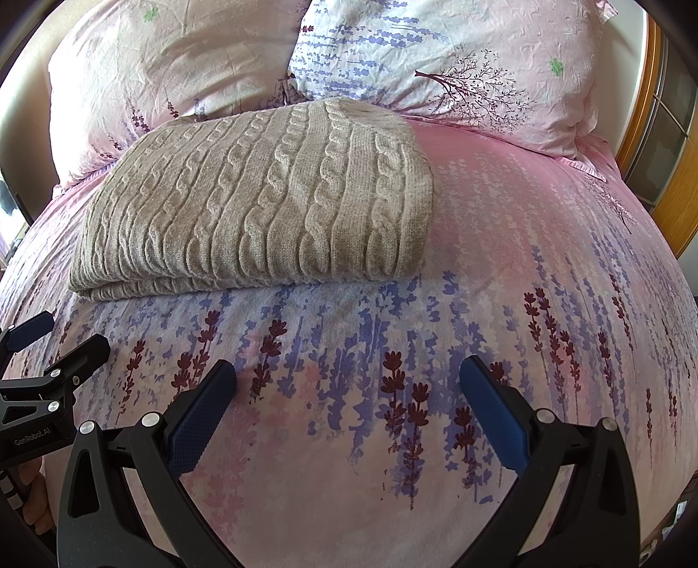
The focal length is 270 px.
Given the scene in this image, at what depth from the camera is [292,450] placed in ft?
0.295

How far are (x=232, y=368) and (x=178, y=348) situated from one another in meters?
0.040

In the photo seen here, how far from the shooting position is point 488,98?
0.697ft

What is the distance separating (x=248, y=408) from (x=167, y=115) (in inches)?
14.24

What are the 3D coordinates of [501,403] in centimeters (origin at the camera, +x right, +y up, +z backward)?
(5.0, -3.9, -7.1)

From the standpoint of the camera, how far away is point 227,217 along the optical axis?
109mm

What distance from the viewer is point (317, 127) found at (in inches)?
6.06

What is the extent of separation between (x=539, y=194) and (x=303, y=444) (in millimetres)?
271

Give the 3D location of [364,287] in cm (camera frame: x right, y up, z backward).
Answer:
(0.8, -0.1, -13.9)

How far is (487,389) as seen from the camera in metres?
0.082

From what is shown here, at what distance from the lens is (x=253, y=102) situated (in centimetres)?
25.6

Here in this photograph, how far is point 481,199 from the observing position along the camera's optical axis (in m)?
0.187

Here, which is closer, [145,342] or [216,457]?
[216,457]

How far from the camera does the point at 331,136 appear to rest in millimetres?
143

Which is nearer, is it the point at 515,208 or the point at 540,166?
the point at 515,208

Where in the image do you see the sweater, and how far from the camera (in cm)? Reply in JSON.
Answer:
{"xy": [262, 206], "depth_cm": 11.2}

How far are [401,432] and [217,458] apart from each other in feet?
0.255
